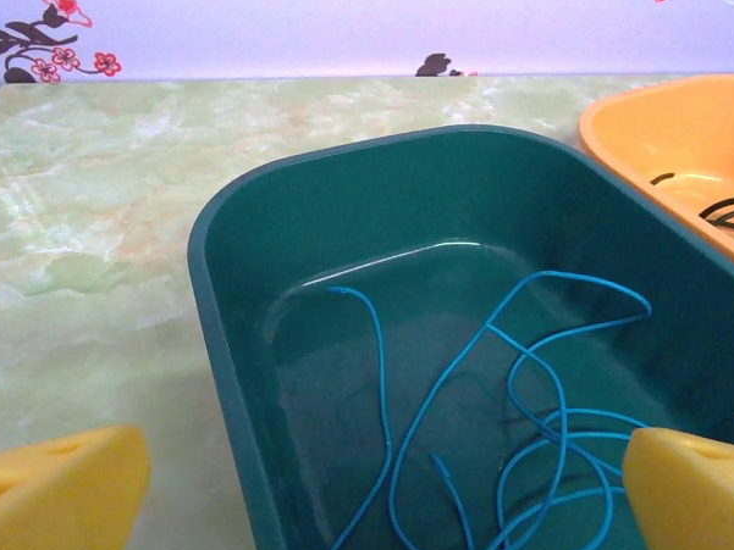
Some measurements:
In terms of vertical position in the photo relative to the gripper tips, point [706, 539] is further down.
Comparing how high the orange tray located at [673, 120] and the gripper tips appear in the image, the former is higher.
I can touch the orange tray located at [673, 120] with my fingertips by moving 16.4 cm right, 1.5 cm up and 21.6 cm forward.
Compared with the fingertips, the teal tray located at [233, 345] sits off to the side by 4.4 cm left.
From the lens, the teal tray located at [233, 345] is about 13.8 cm away.
